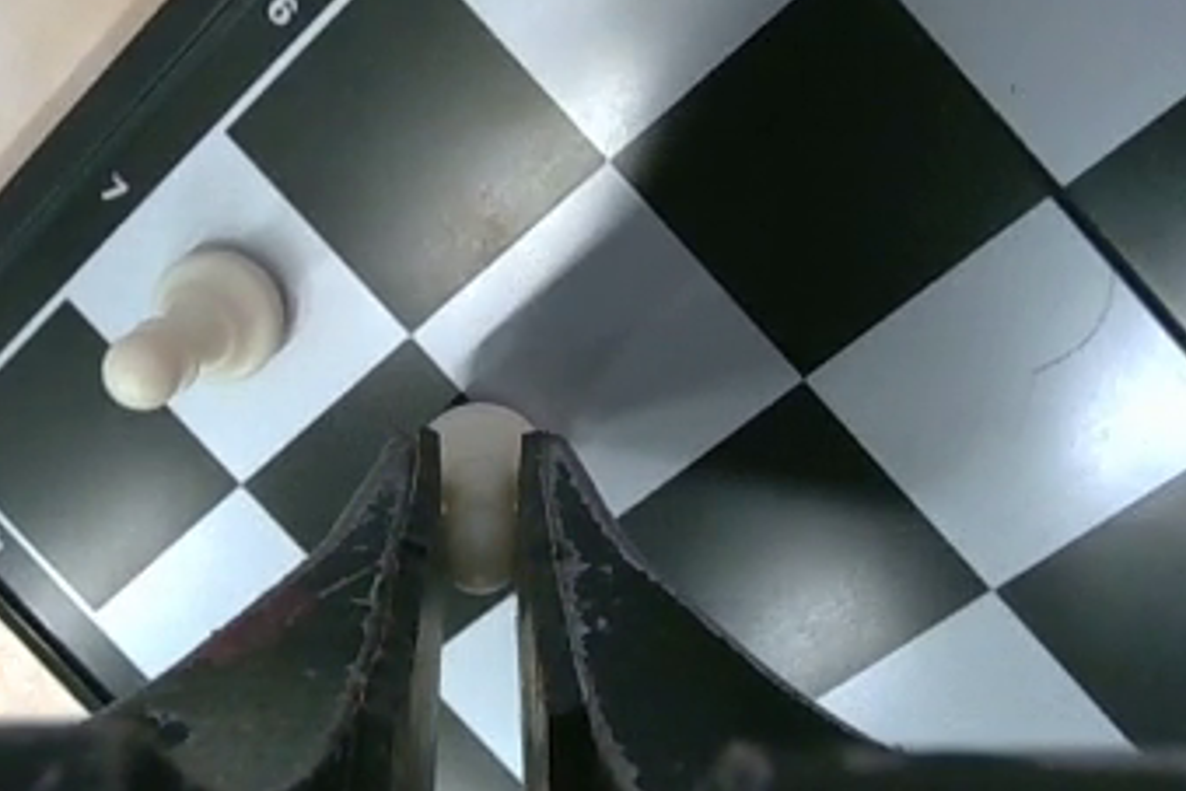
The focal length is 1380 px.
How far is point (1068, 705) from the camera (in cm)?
15.2
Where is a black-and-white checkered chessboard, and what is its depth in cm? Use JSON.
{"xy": [953, 29], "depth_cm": 13.4}
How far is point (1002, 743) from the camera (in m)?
0.155
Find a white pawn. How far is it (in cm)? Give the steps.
Position in the image: (222, 309)
Edge pixels: (159, 310), (241, 376)
Size in pixels = √((241 - 159)² + (376 - 310)²) = 105 px
True size ≈ 1.2 cm
Depth = focal length × true size / size in pixels = 1380 × 1.2 / 105 = 15.8 cm
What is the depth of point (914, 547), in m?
0.151
